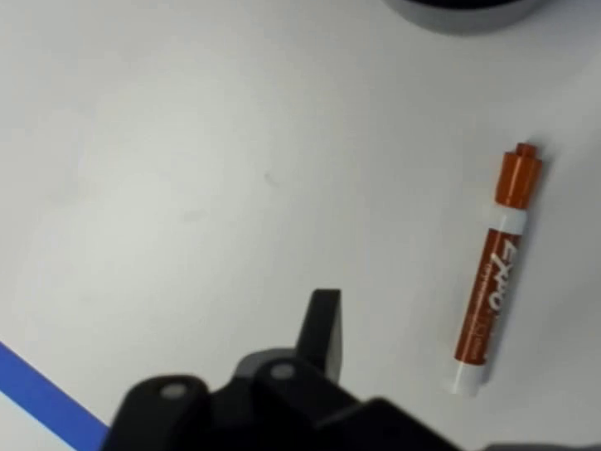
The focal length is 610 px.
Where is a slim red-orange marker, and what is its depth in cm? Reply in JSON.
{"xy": [499, 266], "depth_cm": 27.5}
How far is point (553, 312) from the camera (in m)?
0.289
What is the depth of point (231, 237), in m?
0.295
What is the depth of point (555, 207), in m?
0.280
